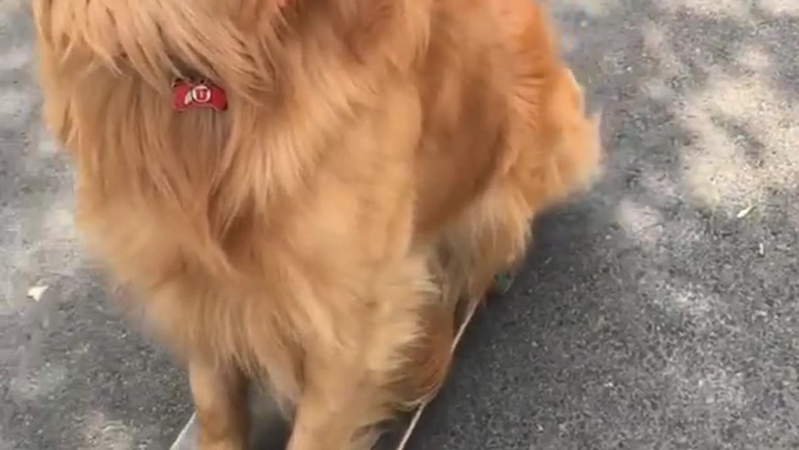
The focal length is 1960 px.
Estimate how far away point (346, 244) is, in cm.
137.7
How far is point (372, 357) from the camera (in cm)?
146.5
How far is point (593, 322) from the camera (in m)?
1.709
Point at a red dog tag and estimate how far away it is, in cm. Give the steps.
Pixel: (197, 95)
Opposite edges: (171, 93), (227, 99)
Span in pixels = √((227 - 171)² + (99 - 93)²) = 56 px
Real span ≈ 3.7 cm
Distance from the camera = focal length · real span / span in pixels = 1960 · 3.7 / 56 = 129.5 cm
